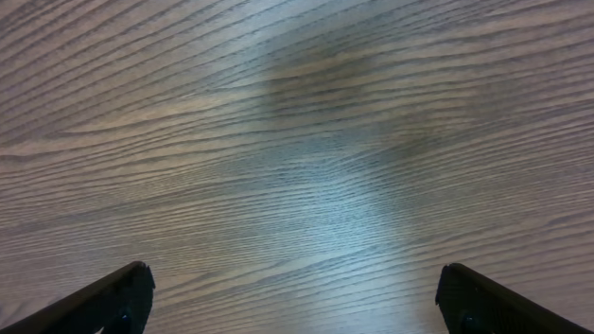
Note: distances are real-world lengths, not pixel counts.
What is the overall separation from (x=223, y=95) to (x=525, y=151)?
0.225 meters

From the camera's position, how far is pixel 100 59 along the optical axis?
21.8cm

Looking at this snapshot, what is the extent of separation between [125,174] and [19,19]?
128 mm

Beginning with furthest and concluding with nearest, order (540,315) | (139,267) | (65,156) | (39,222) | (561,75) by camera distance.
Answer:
(39,222) > (65,156) > (561,75) > (139,267) > (540,315)

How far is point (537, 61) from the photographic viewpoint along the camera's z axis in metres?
0.199

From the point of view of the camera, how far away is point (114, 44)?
0.213m

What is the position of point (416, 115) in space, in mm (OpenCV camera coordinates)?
(86, -37, 219)

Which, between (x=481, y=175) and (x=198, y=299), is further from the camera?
(x=198, y=299)

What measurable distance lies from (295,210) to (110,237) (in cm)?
17.9

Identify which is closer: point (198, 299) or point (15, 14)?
point (15, 14)

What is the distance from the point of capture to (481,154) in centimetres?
22.8

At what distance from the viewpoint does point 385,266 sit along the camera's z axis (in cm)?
27.8

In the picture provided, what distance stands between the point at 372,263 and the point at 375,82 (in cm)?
16.0

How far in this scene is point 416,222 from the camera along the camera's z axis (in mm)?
256

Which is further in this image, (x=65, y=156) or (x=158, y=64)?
(x=65, y=156)

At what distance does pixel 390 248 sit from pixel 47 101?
0.303m

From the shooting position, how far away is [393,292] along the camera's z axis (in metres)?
0.291

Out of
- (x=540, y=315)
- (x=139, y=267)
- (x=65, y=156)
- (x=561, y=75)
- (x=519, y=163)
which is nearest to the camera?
(x=540, y=315)

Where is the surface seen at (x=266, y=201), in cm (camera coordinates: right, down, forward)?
(-2.6, 2.8, 25.8)

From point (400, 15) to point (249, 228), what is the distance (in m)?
0.200

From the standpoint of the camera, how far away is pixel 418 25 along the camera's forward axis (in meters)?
0.195

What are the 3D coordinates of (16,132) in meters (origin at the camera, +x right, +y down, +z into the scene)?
(-0.230, -0.028, 0.248)

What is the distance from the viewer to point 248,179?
0.821ft
